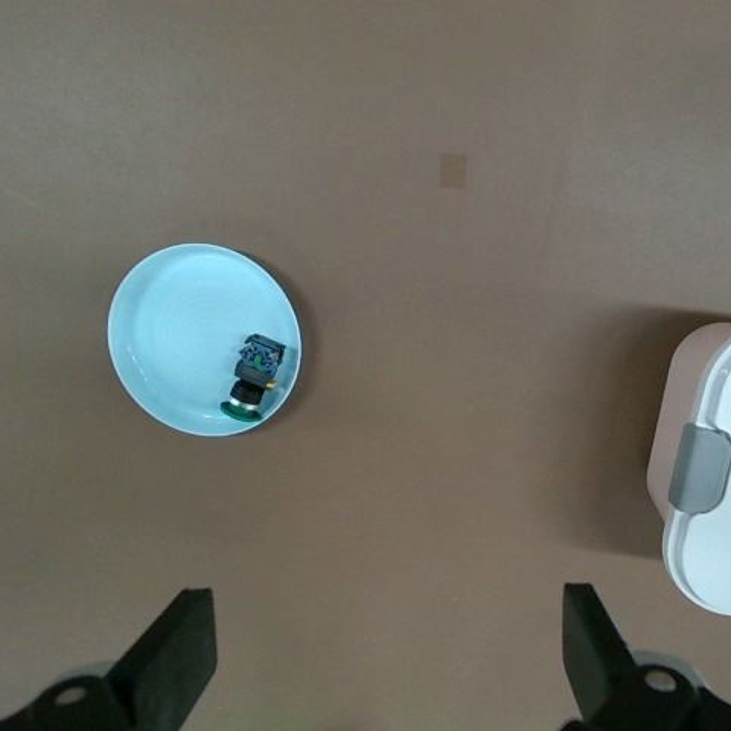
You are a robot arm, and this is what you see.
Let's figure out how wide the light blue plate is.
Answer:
18.0cm.
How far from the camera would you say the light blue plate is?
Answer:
55.6cm.
